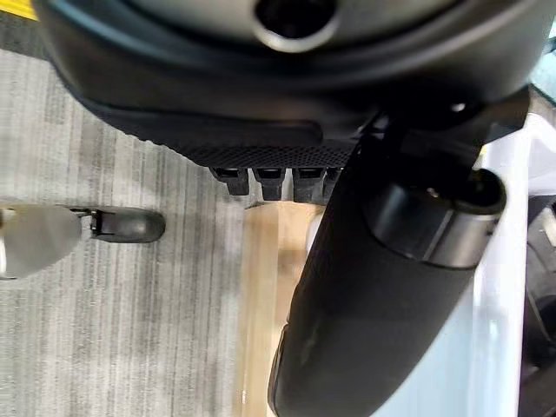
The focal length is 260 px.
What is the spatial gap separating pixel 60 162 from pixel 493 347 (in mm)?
665

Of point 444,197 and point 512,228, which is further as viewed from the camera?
point 512,228

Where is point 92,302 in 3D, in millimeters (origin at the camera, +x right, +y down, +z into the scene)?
(-376, 158, 507)

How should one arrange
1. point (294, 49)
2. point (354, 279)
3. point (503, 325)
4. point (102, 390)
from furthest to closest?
point (102, 390) → point (503, 325) → point (354, 279) → point (294, 49)

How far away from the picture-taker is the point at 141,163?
1.743 feet

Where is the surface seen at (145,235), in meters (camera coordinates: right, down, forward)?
(-0.285, 0.032, 0.523)

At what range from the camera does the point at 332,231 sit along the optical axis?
0.229 ft

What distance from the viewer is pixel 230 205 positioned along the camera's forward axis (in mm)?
605

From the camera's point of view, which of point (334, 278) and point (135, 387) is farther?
point (135, 387)

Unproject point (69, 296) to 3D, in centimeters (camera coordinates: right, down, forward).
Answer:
(-41.0, 14.3, 49.4)

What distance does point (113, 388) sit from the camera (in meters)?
0.520

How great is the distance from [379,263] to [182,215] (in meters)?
0.559

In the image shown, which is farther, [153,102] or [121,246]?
[121,246]

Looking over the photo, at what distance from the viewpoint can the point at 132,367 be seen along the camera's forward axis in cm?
53.2

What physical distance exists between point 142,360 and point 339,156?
24.83 inches

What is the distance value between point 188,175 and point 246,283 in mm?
270

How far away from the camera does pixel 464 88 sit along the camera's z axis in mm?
47

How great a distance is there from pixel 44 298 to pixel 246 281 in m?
0.367

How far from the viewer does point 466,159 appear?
0.059 metres

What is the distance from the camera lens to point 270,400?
4.26 inches

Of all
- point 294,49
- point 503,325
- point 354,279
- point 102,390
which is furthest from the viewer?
point 102,390

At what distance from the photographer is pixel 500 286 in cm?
19.5

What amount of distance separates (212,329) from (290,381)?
0.557 m
